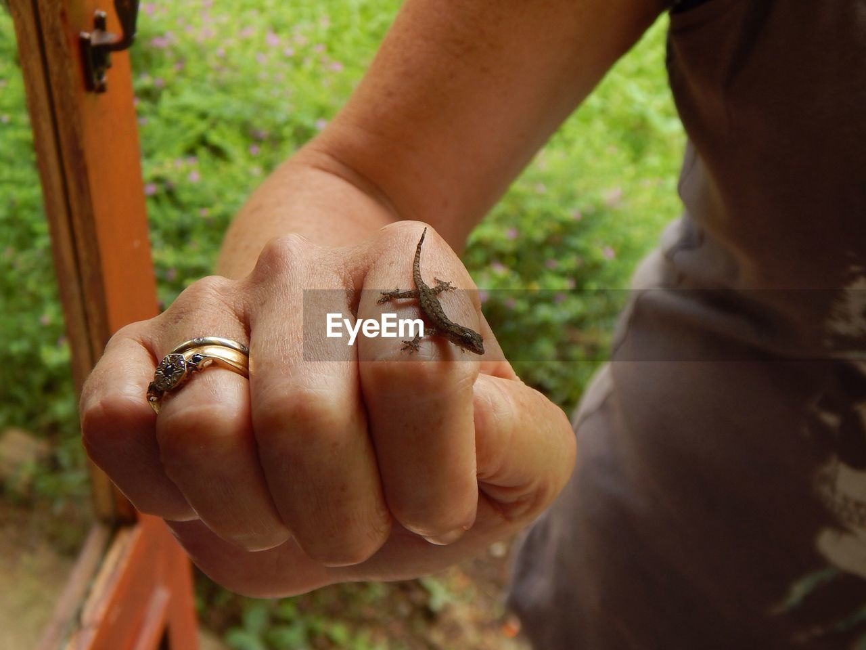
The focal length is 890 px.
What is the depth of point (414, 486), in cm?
16.9
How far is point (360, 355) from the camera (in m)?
0.165
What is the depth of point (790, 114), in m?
0.236
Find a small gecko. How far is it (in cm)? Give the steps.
Position in the image: (434, 310)
Edge pixels: (412, 263), (476, 353)
Size in the image = √((476 − 412)² + (353 − 263)²) = 110 px
Physical size ≈ 2.1 cm
Distance = focal length × physical size ÷ size in the image = 890 × 2.1 ÷ 110 = 17.0 cm
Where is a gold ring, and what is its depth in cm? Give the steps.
Position in the image: (195, 363)
Edge pixels: (147, 386), (244, 345)
Size in the image = √((244 − 147)² + (386 − 345)²) = 105 px
Physical size ≈ 2.0 cm
Distance = focal length × physical size ÷ size in the image = 890 × 2.0 ÷ 105 = 17.0 cm
